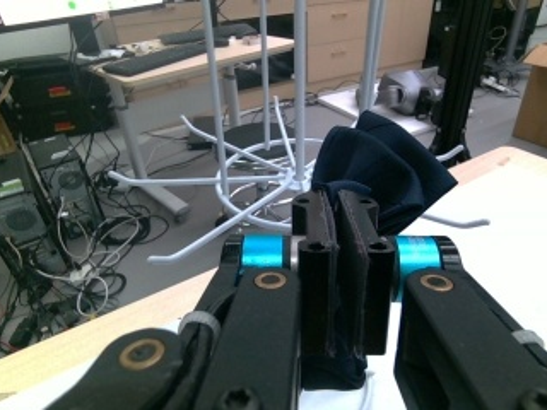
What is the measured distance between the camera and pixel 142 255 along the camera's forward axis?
1.493 metres

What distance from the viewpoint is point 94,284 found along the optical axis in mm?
1351

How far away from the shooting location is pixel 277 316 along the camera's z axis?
0.197 ft

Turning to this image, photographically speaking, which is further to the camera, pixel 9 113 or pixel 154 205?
pixel 9 113

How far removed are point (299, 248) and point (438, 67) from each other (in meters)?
3.927

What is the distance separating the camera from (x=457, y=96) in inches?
54.47

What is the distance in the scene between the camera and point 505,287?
401 mm

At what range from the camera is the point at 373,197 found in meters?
0.152

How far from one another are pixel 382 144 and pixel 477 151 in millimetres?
2254

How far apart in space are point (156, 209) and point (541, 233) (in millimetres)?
1555

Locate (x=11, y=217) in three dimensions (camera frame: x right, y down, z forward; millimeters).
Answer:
(-845, 42, 1244)

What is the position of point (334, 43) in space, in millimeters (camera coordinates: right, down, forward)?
(477, -1261, 2866)

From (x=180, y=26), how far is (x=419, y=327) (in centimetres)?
248.6

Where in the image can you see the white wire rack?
[276, 171]

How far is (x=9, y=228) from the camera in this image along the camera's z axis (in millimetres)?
1257

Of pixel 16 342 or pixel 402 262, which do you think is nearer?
pixel 402 262

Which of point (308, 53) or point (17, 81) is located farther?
point (308, 53)

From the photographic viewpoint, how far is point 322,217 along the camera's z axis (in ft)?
0.319
